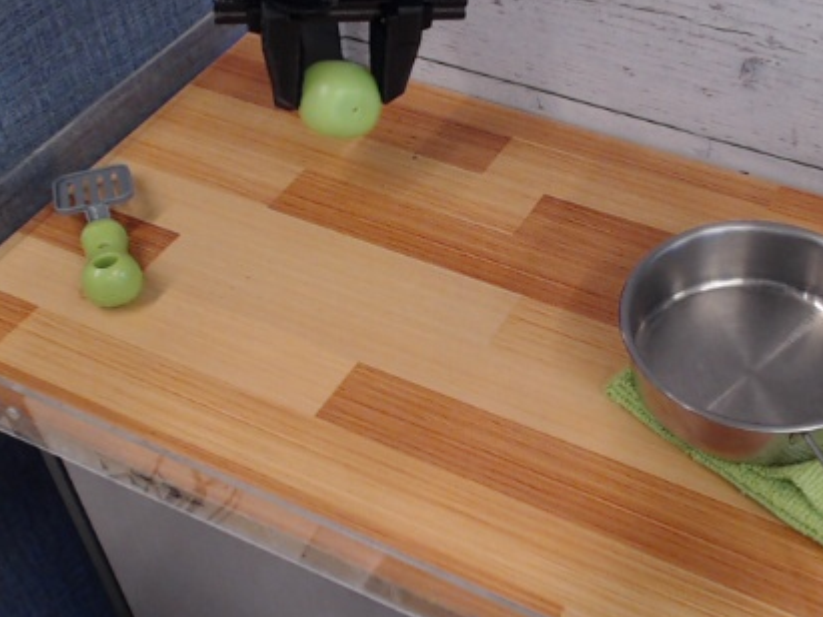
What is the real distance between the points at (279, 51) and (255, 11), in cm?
1.8
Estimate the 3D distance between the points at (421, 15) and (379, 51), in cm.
4.1
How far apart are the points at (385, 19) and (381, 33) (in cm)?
2.3
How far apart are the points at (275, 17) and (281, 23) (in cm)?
0.4
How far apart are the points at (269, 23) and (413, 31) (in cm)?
5.8
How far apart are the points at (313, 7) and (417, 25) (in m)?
0.042
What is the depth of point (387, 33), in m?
0.499
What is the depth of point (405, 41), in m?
0.495
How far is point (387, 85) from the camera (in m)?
0.514
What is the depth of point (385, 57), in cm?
50.8
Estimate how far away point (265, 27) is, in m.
0.474
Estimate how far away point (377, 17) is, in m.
0.494
